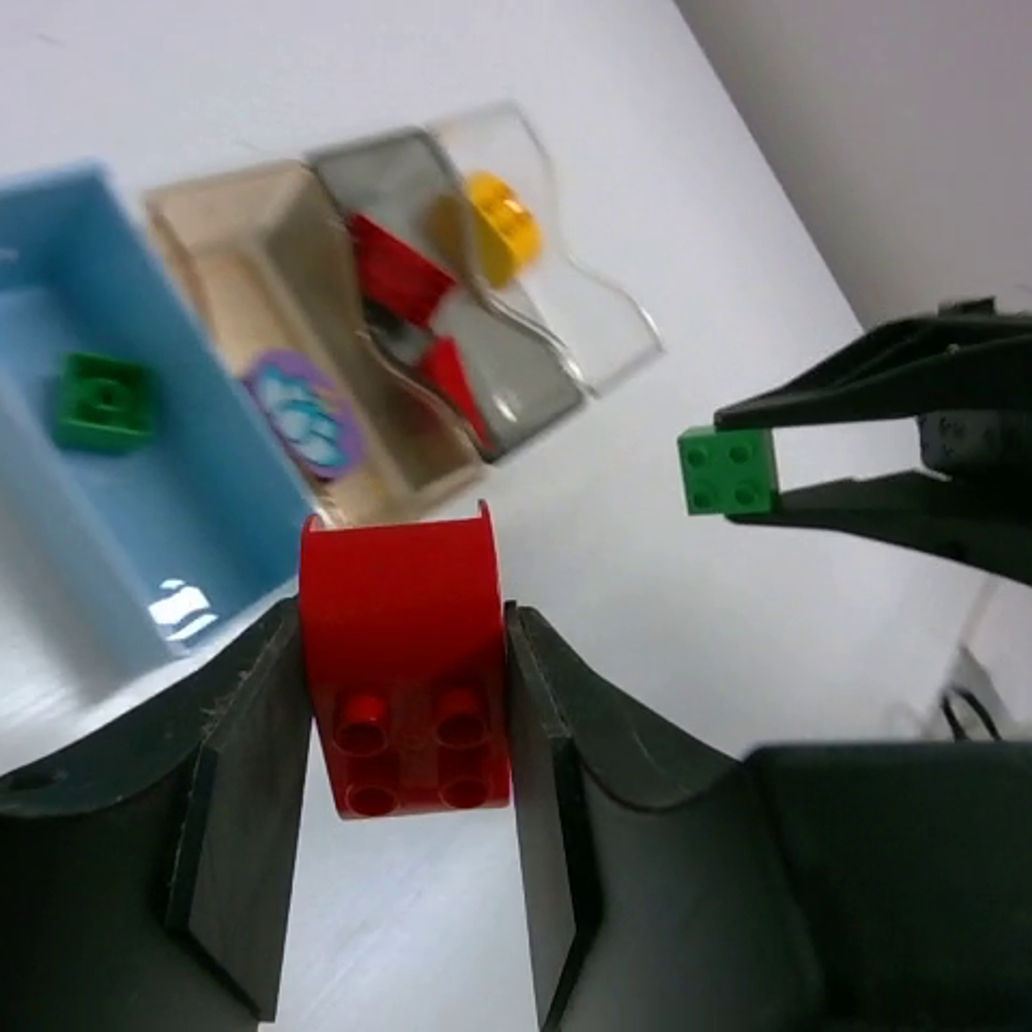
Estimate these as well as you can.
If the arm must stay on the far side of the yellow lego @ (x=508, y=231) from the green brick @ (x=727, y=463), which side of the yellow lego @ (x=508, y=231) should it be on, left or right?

Left.

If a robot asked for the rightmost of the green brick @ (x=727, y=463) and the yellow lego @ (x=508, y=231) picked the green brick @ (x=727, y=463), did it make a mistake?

No.

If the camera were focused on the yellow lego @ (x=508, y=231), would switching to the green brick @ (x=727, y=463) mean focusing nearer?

Yes.

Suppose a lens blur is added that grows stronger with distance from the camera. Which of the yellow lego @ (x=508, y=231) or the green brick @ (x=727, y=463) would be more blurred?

The yellow lego.

